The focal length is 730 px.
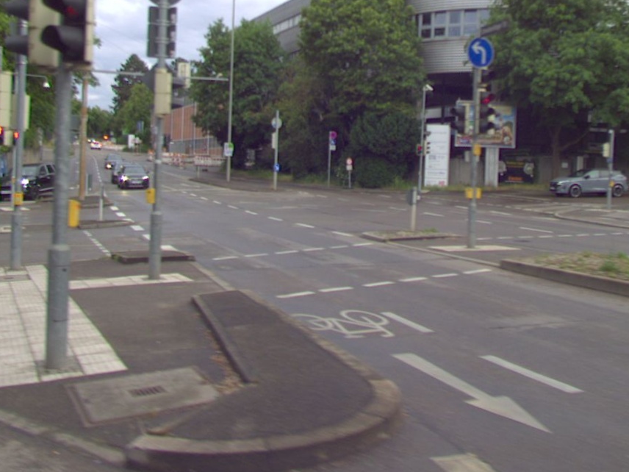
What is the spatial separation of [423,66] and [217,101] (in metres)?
24.9

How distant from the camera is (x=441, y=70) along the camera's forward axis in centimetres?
5043

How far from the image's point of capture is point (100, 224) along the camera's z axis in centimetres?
2135

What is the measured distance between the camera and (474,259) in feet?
41.5

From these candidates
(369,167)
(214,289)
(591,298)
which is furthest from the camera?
(369,167)

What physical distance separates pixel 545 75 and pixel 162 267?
35.0 meters

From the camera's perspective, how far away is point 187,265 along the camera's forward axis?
40.3 feet

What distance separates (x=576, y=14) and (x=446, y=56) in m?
9.58

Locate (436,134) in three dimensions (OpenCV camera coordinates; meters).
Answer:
(7.95, -6.39, 47.29)

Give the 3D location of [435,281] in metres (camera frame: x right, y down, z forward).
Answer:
(1.69, 0.61, 10.22)

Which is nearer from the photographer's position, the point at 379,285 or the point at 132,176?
the point at 379,285

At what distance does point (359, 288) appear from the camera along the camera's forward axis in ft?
32.0

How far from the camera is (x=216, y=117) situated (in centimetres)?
6929

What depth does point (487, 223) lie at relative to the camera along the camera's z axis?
2272cm

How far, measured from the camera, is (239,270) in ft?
38.2

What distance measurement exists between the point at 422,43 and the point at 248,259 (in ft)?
135

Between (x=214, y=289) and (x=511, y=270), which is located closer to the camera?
(x=214, y=289)

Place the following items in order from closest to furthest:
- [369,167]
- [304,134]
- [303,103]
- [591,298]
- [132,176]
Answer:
[591,298], [132,176], [369,167], [303,103], [304,134]

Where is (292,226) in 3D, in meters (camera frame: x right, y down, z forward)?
(-0.62, -0.30, 21.52)

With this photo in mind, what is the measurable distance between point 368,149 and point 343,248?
107 feet

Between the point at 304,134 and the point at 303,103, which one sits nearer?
the point at 303,103

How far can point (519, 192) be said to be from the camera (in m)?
44.7

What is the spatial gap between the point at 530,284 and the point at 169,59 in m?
5.75
